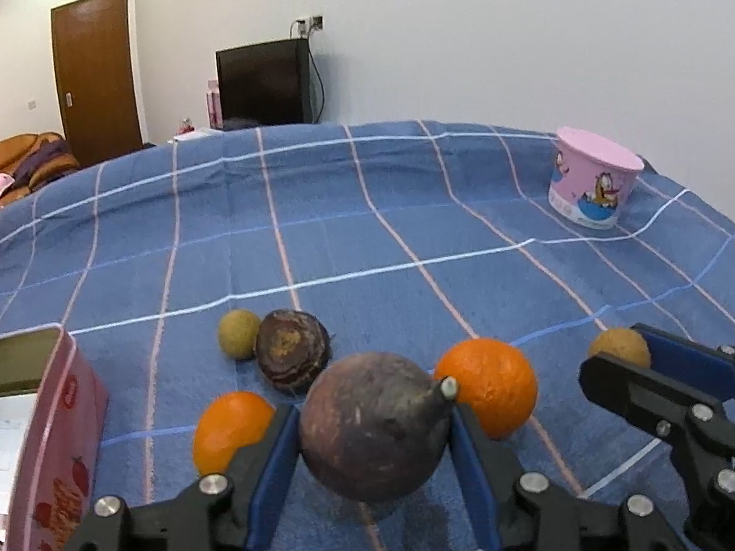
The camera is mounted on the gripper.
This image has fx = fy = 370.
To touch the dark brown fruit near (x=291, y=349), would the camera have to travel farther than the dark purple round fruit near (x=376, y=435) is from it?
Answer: yes
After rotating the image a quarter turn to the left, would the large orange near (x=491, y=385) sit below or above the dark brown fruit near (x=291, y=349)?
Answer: above
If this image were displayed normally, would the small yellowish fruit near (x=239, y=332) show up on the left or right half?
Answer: left
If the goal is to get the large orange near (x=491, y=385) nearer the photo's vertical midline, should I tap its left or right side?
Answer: right
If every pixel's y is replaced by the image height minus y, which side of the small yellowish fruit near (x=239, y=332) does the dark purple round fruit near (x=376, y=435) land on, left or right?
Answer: right
